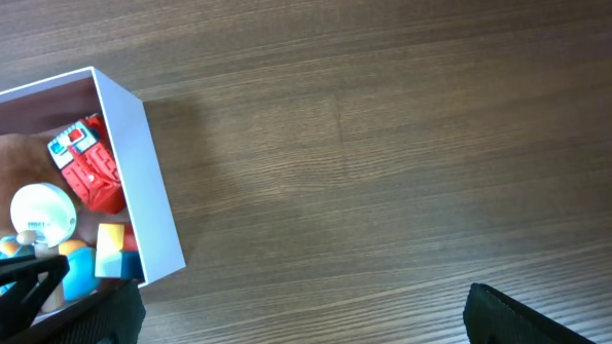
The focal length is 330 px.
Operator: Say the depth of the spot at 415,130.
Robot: 375 mm.
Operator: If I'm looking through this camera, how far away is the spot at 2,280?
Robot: 202 mm.
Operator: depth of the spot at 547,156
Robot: 375 mm.
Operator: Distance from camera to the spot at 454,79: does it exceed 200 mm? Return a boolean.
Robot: True
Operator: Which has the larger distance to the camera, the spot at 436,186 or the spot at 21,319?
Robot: The spot at 436,186.
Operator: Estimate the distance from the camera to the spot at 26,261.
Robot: 243 mm.
